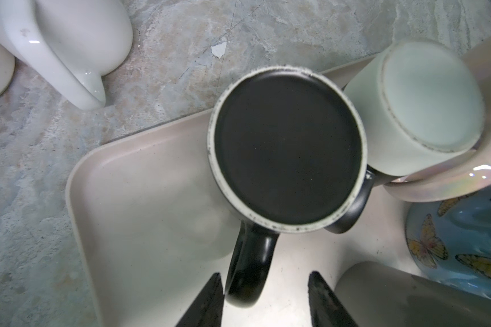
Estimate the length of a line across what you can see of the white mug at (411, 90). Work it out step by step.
True size ≈ 6.6 cm
Edges: (396, 43), (436, 164)
Size in pixels = sqrt((436 - 396)^2 + (164 - 43)^2) = 127 px
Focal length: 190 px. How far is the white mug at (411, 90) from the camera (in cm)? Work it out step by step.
Depth = focal length * true size / size in pixels = 190 * 6.6 / 127 = 9.9 cm
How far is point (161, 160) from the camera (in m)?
0.172
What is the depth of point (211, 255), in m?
0.164
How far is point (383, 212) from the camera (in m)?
0.197
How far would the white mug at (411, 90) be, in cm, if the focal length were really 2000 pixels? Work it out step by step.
Depth = focal length * true size / size in pixels = 2000 * 6.6 / 127 = 103.9 cm
